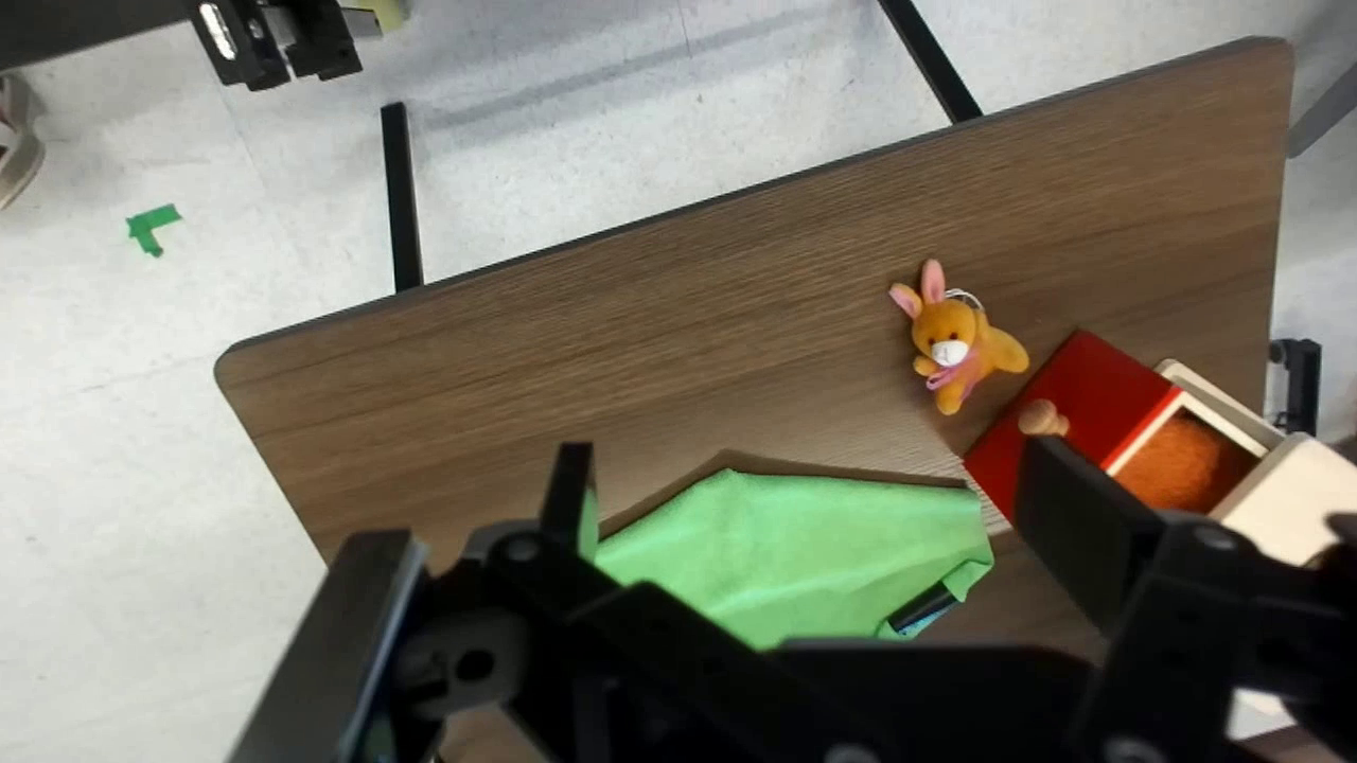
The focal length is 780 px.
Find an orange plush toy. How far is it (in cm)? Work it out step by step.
Position in the image: (963, 345)
Endpoints: (921, 279), (981, 379)
Span in the image = √((981 − 921)² + (379 − 279)²) = 117 px
True span ≈ 6.8 cm
Distance = focal length × true span ÷ span in the image = 780 × 6.8 ÷ 117 = 45.3 cm
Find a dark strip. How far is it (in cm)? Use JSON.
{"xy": [930, 59], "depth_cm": 84.0}
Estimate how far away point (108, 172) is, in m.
1.067
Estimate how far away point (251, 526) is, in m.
1.349
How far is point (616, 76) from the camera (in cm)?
105.2
